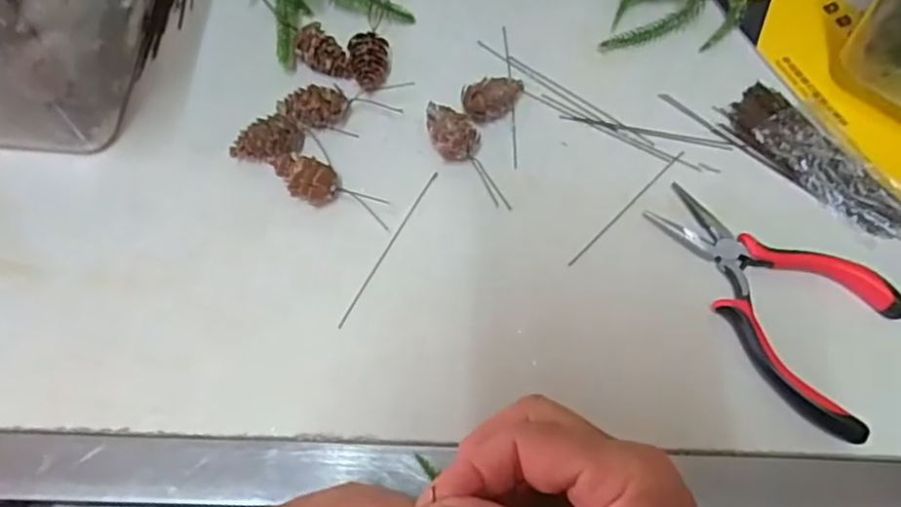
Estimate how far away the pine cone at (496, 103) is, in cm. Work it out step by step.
Edges: (463, 110), (524, 84)
True size ≈ 3.7 cm
Size in pixels = √((524 − 463)² + (110 − 84)²) = 66 px
Focal length ≈ 660 px
Depth = focal length × true size / size in pixels = 660 × 3.7 / 66 = 37.0 cm
